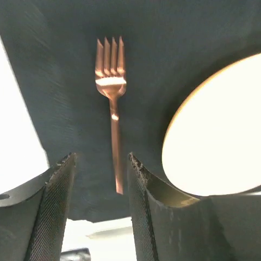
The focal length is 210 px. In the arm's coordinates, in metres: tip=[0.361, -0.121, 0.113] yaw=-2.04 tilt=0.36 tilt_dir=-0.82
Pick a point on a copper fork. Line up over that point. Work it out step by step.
Copper fork: at (110, 108)
Spot straight below the gripper: (92, 102)
Gap right in the image ≈ 0.020 m
Gap up in the image ≈ -0.007 m
Image right, in the arm's axes = (cos(yaw), sin(yaw)) = (cos(-2.04), sin(-2.04)) = (-0.452, -0.892)
Image up, in the arm's axes = (-sin(yaw), cos(yaw)) = (0.892, -0.452)
Move = gap right * image right + gap up * image up = 0.020 * (-0.452, -0.892) + (-0.007) * (0.892, -0.452) = (-0.015, -0.015) m
New position = tip + move = (0.361, -0.121) + (-0.015, -0.015) = (0.346, -0.136) m
Distance to move = sqrt((-0.015)^2 + (-0.015)^2) = 0.021 m
Lined up before the move (within 0.02 m)? 0.021 >= 0.02, so no
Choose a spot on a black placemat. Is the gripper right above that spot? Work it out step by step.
Black placemat: at (60, 65)
Spot straight below the gripper: (92, 102)
Gap right in the image ≈ -0.029 m
Gap up in the image ≈ 0.040 m
Image right, in the arm's axes = (cos(yaw), sin(yaw)) = (cos(-2.04), sin(-2.04)) = (-0.452, -0.892)
Image up, in the arm's axes = (-sin(yaw), cos(yaw)) = (0.892, -0.452)
Move = gap right * image right + gap up * image up = -0.029 * (-0.452, -0.892) + 0.040 * (0.892, -0.452) = (0.049, 0.008) m
New position = tip + move = (0.361, -0.121) + (0.049, 0.008) = (0.410, -0.113) m
Distance to move = sqrt(0.049^2 + 0.008^2) = 0.050 m
Lined up (within 0.02 m)? 0.050 >= 0.02, so no
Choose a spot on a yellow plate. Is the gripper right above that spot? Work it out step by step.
Yellow plate: at (228, 131)
Spot straight below the gripper: (92, 102)
Gap right in the image ≈ 0.169 m
Gap up in the image ≈ -0.046 m
Image right, in the arm's axes = (cos(yaw), sin(yaw)) = (cos(-2.04), sin(-2.04)) = (-0.452, -0.892)
Image up, in the arm's axes = (-sin(yaw), cos(yaw)) = (0.892, -0.452)
Move = gap right * image right + gap up * image up = 0.169 * (-0.452, -0.892) + (-0.046) * (0.892, -0.452) = (-0.117, -0.130) m
New position = tip + move = (0.361, -0.121) + (-0.117, -0.130) = (0.244, -0.251) m
Distance to move = sqrt((-0.117)^2 + (-0.130)^2) = 0.175 m
Lined up (within 0.02 m)? 0.175 >= 0.02, so no
